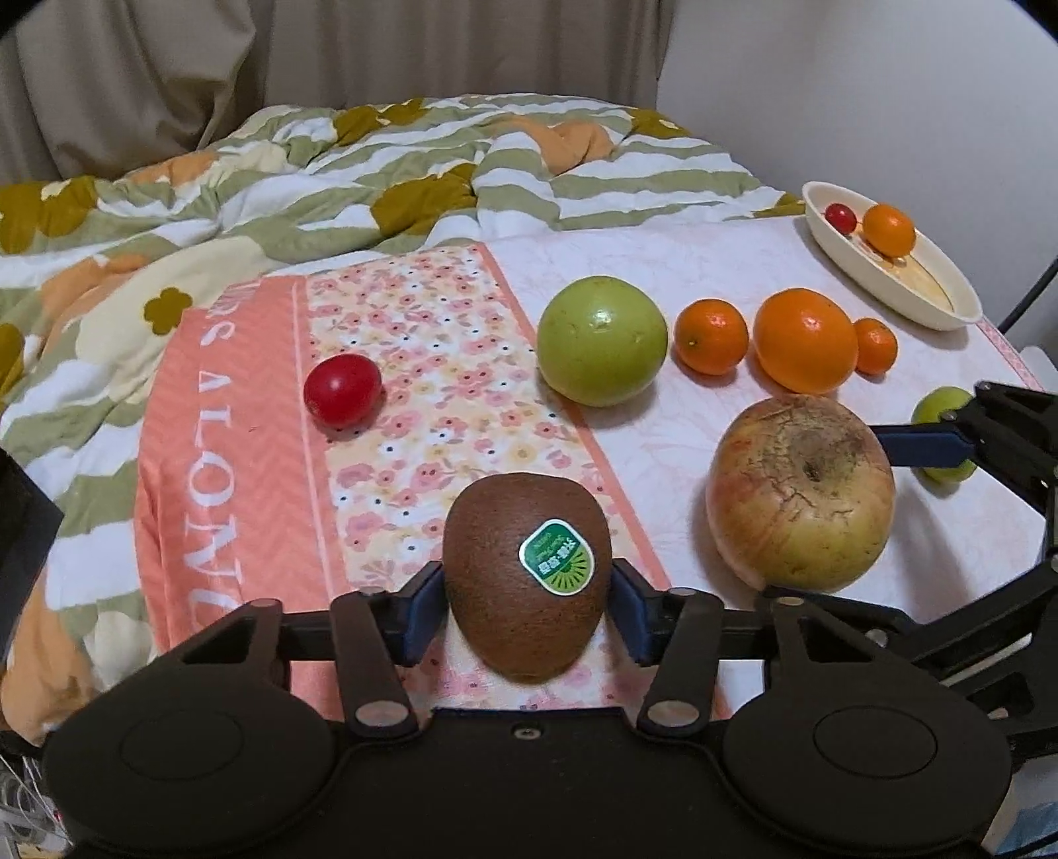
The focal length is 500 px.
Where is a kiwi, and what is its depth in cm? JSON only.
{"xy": [527, 550], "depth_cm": 12.8}
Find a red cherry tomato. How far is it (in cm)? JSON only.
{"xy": [343, 389], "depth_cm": 18.6}
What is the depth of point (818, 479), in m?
0.136
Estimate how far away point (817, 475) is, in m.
0.137
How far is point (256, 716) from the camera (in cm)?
5.5
